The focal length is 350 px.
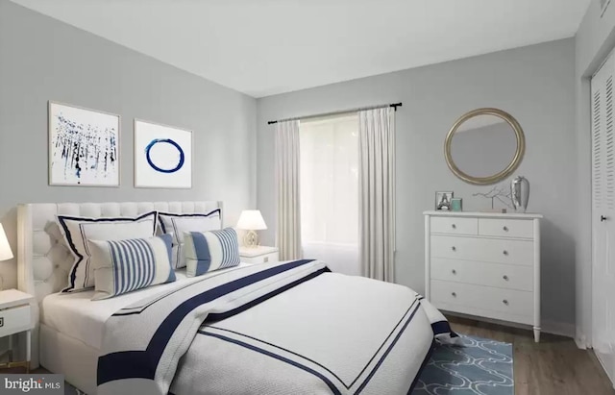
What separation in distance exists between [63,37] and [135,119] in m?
0.79

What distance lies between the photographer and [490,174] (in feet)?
10.8

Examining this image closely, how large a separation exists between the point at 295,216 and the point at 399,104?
1.81 meters

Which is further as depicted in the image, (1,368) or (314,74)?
(314,74)

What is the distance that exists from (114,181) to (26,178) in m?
0.64

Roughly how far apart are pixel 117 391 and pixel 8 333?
1.03 metres

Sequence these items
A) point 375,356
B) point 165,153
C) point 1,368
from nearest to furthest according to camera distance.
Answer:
1. point 375,356
2. point 1,368
3. point 165,153

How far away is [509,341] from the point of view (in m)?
2.84

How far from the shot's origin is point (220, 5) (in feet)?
8.07

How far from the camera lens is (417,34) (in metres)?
2.91

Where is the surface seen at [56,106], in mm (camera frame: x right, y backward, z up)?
(-1921, -2645, 698)

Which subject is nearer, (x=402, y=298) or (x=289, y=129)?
(x=402, y=298)

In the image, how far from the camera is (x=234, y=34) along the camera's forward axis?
2896mm

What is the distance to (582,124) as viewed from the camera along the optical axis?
9.11 ft

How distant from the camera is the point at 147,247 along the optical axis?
2.52 meters

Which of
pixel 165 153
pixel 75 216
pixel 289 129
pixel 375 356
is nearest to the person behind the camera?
pixel 375 356

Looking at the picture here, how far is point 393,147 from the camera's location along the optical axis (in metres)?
3.77

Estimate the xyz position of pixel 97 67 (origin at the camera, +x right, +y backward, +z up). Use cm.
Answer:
(-176, -291, 109)

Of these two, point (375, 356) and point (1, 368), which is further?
point (1, 368)

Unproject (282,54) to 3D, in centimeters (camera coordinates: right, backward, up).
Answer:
(-24, -331, 137)

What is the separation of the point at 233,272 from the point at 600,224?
267cm

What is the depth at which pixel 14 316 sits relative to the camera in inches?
83.4

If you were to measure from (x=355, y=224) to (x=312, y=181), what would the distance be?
30.7 inches
